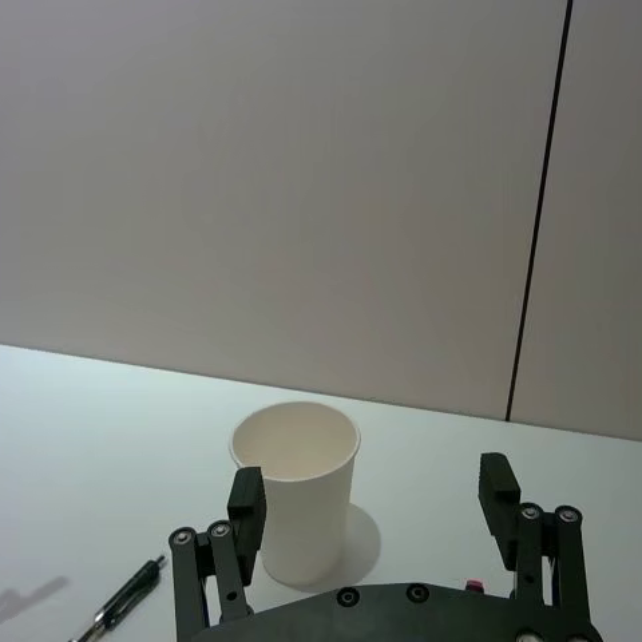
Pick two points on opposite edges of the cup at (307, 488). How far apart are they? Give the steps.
True size ~ 12.5 cm
Edge pixels: (283, 404), (331, 568)
Size in the image = sqrt((331 - 283)**2 + (568 - 404)**2) = 171 px
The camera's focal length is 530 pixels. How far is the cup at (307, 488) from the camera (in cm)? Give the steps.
Distance = focal length * true size / size in the image = 530 * 12.5 / 171 = 38.7 cm
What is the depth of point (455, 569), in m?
0.41
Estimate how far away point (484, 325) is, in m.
0.52
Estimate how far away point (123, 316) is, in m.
0.63
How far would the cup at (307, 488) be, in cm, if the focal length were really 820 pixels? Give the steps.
Distance = focal length * true size / size in the image = 820 * 12.5 / 171 = 59.9 cm
